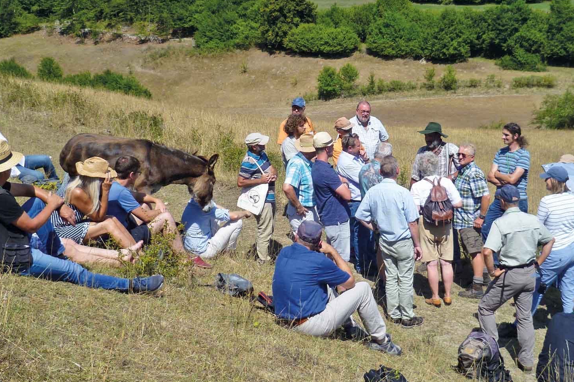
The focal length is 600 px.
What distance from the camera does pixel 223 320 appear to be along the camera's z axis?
217 inches

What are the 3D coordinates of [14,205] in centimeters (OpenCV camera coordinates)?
(-229, 12, 511)

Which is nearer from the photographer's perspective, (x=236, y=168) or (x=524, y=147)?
(x=524, y=147)

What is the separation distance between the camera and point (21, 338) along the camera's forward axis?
14.0ft

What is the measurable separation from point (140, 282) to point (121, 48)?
6285 cm

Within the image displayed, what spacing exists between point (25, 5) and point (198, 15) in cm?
2395

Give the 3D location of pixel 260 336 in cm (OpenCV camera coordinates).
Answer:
(-23, 127, 526)

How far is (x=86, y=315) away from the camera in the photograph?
16.2 feet

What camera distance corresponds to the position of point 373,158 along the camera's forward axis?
26.9 feet

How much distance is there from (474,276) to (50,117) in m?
11.5

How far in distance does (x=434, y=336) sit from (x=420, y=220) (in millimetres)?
1549

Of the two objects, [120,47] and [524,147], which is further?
[120,47]

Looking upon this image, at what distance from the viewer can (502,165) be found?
317 inches

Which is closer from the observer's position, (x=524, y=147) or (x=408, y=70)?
(x=524, y=147)

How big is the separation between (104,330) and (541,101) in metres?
45.7

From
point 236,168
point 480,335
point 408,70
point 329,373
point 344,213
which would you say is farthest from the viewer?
point 408,70

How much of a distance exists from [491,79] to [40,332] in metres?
53.0

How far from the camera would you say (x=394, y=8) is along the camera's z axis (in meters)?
65.2

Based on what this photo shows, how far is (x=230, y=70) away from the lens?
58745 millimetres

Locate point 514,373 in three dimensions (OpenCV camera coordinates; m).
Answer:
(2.36, 1.90, 6.17)

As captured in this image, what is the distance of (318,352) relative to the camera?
17.1 feet

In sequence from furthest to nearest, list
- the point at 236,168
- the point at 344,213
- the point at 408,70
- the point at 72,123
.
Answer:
the point at 408,70, the point at 72,123, the point at 236,168, the point at 344,213

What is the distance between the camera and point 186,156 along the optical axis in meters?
8.52
